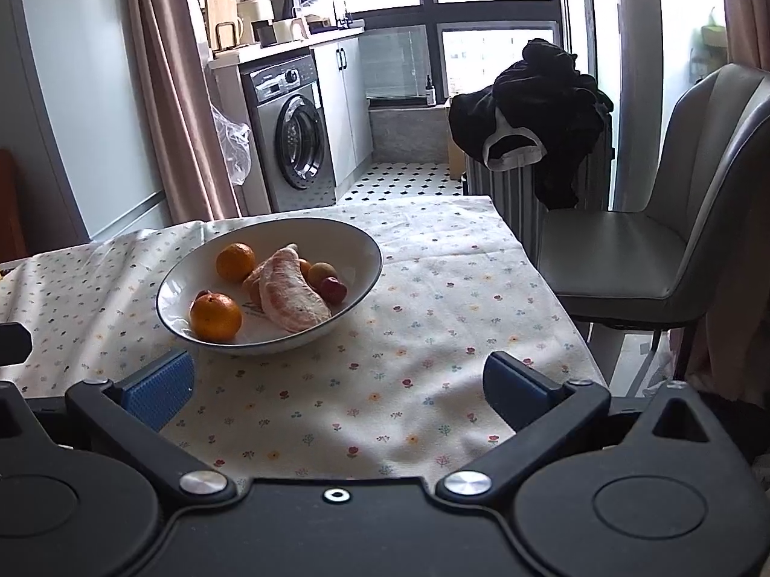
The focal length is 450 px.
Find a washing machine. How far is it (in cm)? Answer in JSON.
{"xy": [281, 93], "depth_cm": 182.9}
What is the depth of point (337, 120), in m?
2.407
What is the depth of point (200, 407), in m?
0.308
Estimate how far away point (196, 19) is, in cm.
128.0
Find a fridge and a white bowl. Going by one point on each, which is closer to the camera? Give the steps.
Fridge: pixel (37, 28), depth ≈ 81.2 cm
White bowl: pixel (328, 241), depth ≈ 45.4 cm
Compare the depths: 45.4 < 81.2
Closer: white bowl
